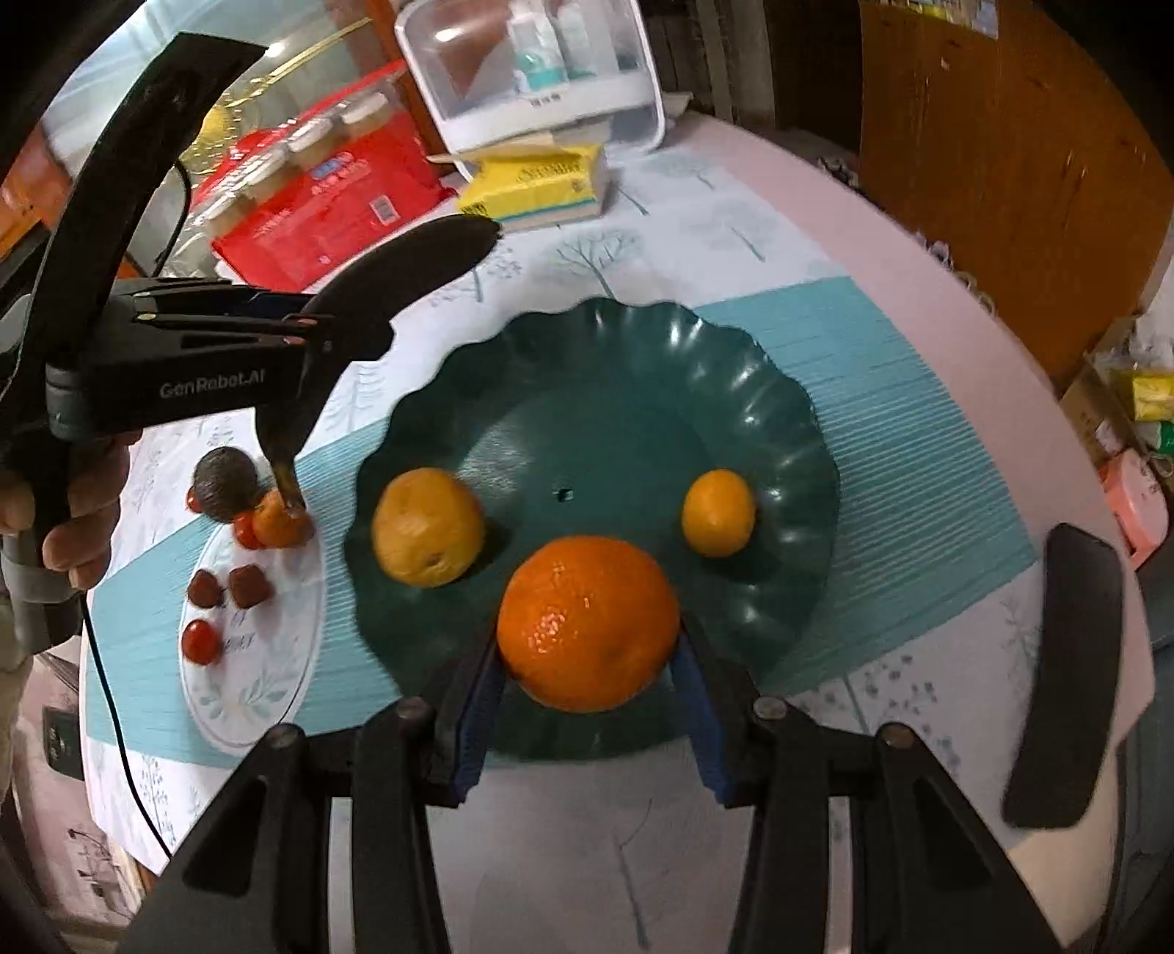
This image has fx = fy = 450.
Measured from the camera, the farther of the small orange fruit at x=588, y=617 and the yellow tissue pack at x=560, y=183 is the yellow tissue pack.
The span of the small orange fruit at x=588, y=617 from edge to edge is 45 millimeters.
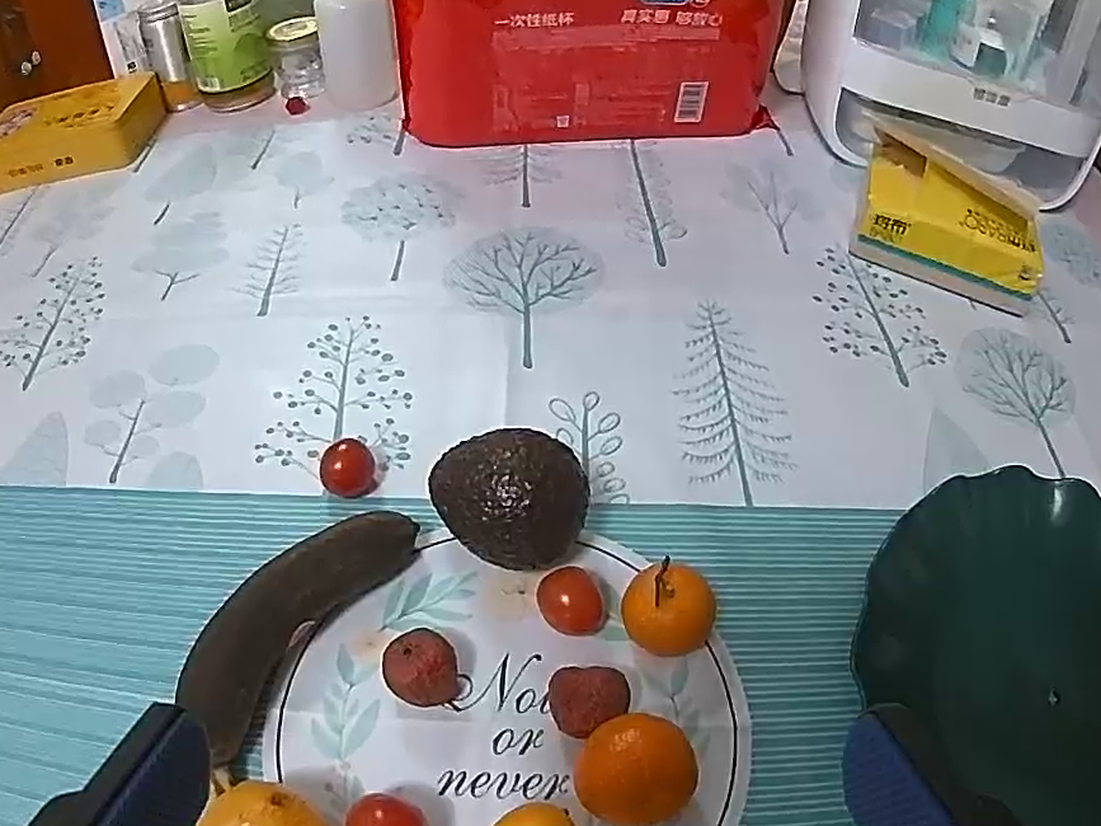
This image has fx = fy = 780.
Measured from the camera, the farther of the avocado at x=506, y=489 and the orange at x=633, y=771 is the avocado.
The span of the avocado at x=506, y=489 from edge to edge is 65 millimeters.
